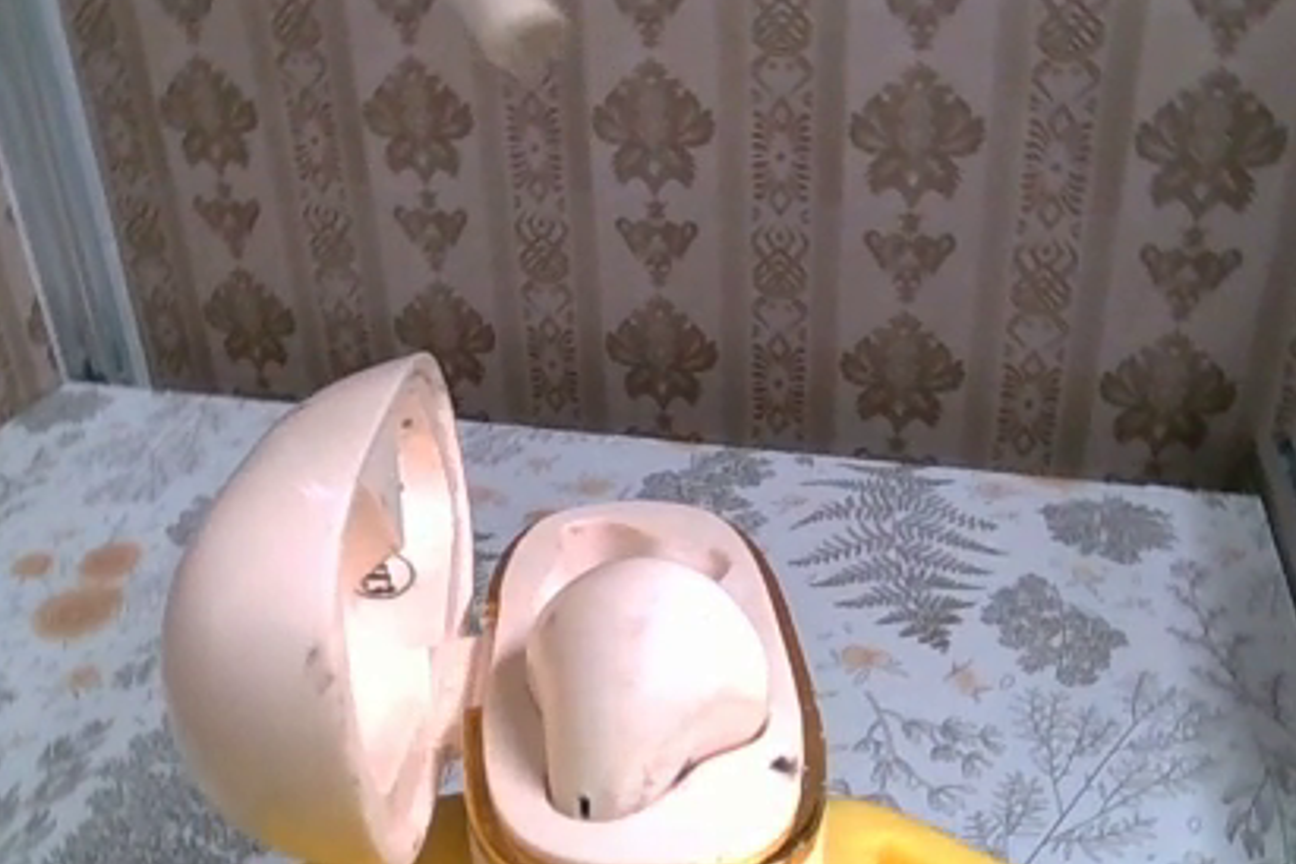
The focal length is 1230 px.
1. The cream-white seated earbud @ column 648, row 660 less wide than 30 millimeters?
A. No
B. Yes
B
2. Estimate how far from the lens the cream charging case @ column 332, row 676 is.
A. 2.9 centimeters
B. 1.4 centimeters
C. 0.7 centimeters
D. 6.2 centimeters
D
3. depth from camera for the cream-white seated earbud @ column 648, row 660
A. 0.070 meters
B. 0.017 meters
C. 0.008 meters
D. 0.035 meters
A
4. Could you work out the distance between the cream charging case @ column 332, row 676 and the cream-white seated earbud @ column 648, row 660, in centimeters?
1.8 centimeters.
